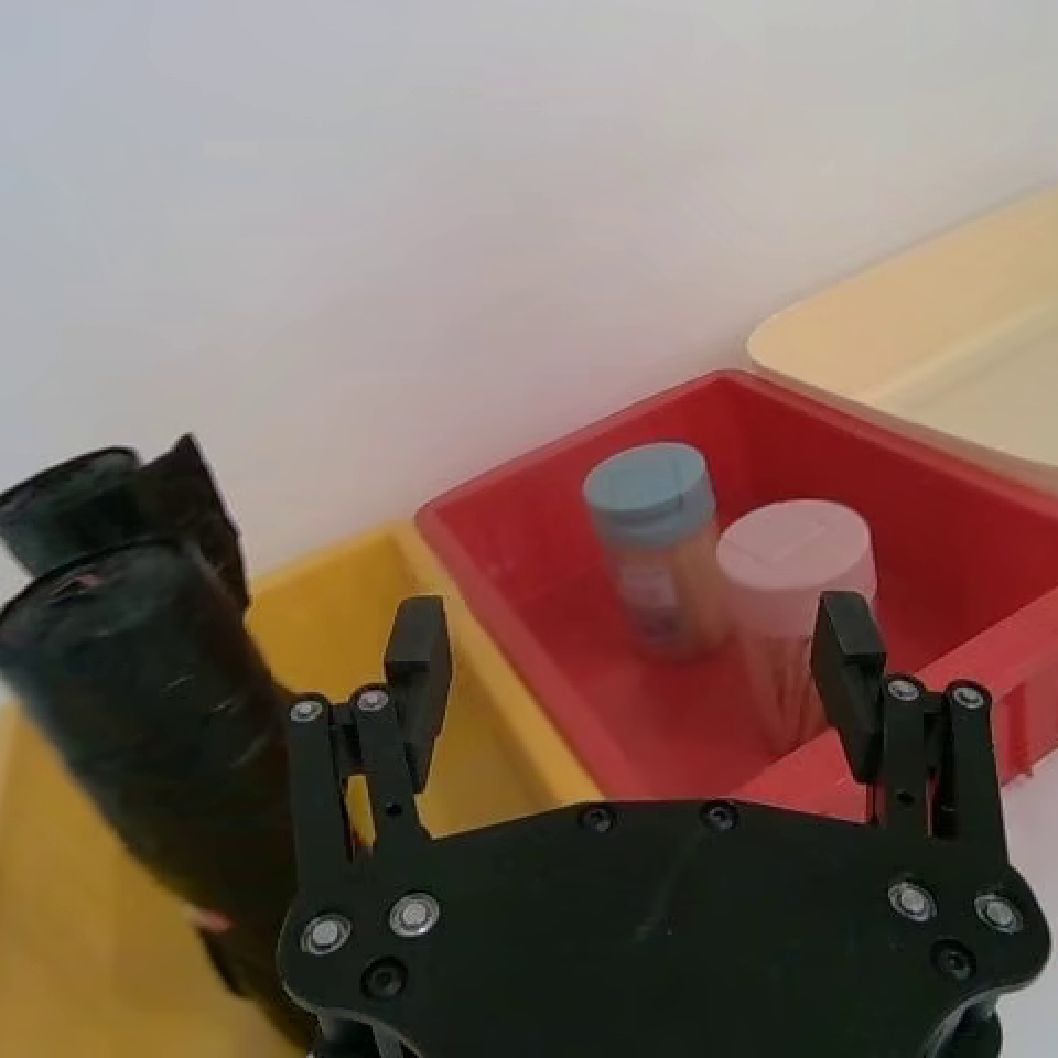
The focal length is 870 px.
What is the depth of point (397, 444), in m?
0.438
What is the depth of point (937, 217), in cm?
53.8
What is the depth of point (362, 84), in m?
0.370
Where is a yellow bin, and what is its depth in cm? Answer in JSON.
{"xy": [67, 957], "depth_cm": 28.0}
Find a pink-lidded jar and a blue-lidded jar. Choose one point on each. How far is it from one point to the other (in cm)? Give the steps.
Pink-lidded jar: pixel (796, 549), depth ≈ 27.8 cm
Blue-lidded jar: pixel (651, 497), depth ≈ 33.1 cm
Offset across the image ≈ 4.9 cm
Depth offset = 33.1 - 27.8 = 5.3 cm
Total distance = sqrt(offset across the image^2 + depth offset^2) = sqrt(4.9^2 + 5.3^2) = 7.2 cm
